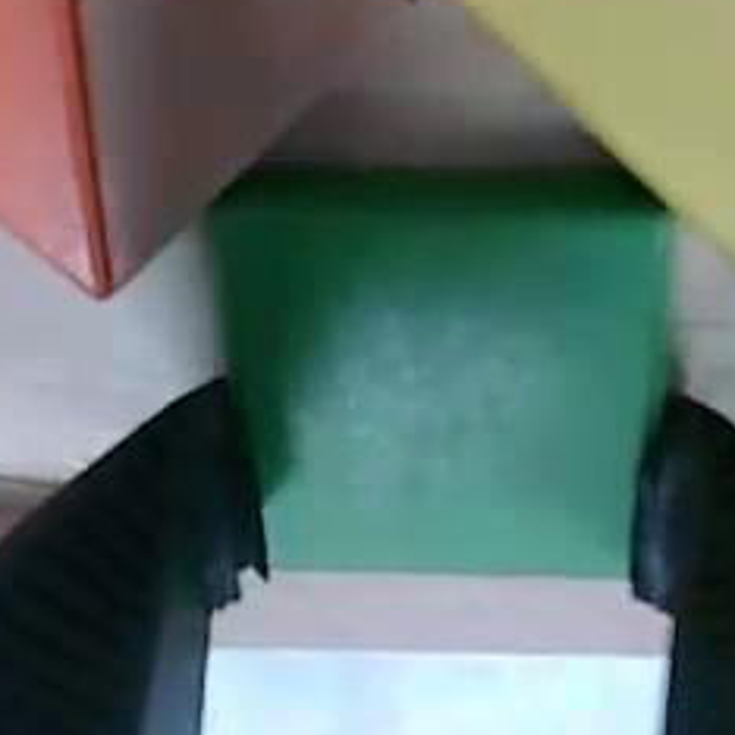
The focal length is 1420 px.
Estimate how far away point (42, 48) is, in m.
0.108
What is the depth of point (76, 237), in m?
0.114
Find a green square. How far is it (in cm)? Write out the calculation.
Location: (447, 334)
Edge pixels: (229, 371), (662, 376)
Size in the image = √((662 - 229)² + (376 - 371)²) = 433 px
Physical size ≈ 3.7 cm
Distance = focal length · physical size / size in the image = 1420 · 3.7 / 433 = 12.1 cm
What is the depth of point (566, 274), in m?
0.119
